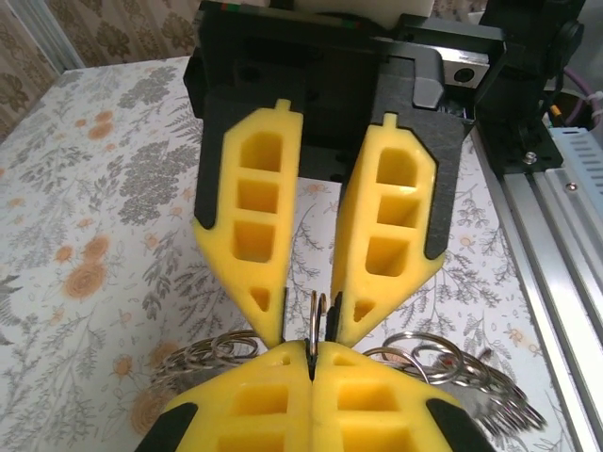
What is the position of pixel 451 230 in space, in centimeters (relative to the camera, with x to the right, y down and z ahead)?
(14.6, 0.4, 36.4)

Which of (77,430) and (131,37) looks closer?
(77,430)

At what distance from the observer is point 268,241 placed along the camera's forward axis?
100 mm

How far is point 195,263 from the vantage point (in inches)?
15.10

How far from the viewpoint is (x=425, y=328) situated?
30.8cm

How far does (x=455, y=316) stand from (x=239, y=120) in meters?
0.28

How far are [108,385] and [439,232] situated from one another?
13.00 inches

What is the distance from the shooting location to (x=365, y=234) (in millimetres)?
95

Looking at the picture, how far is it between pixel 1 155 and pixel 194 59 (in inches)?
24.48

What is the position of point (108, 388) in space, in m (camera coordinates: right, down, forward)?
(-0.169, 0.140, 0.314)

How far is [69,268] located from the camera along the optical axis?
0.40 m

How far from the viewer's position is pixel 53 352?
342 mm

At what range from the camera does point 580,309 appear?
0.30 meters

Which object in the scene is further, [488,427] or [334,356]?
[488,427]

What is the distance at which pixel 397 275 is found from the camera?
0.10 m

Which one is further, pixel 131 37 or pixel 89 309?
pixel 131 37

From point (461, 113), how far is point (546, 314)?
9.98 inches

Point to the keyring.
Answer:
(318,315)
